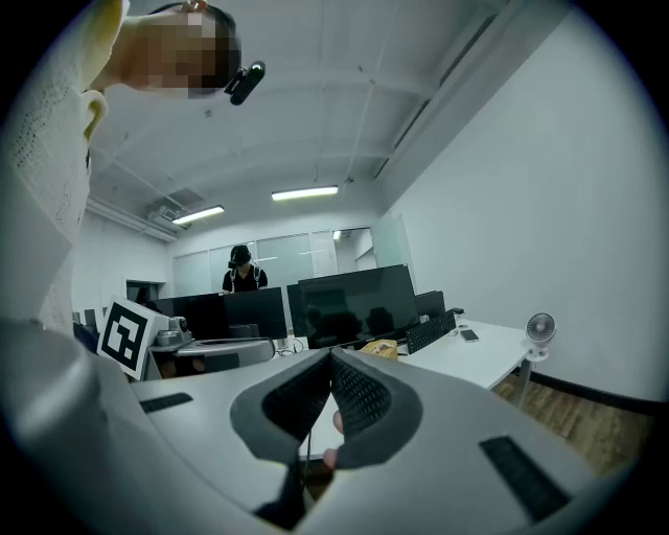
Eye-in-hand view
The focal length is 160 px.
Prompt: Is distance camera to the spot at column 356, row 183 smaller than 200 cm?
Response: No

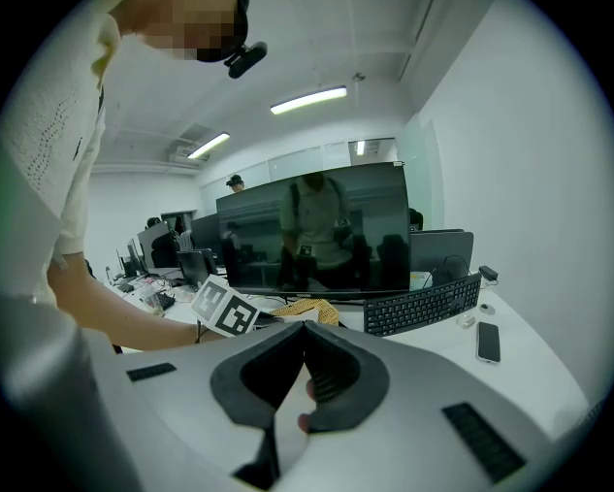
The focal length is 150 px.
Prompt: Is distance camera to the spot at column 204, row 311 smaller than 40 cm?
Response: Yes

